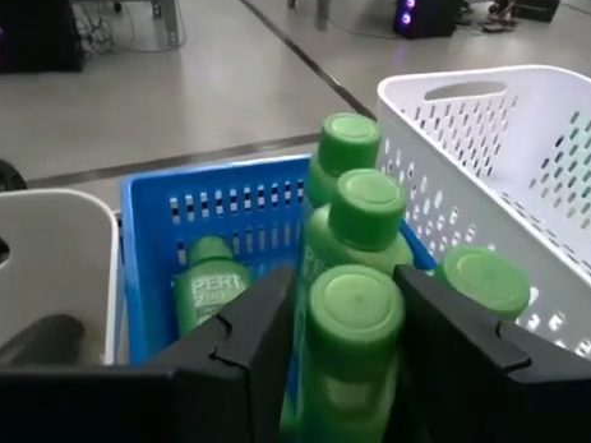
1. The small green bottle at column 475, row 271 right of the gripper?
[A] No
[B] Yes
[B]
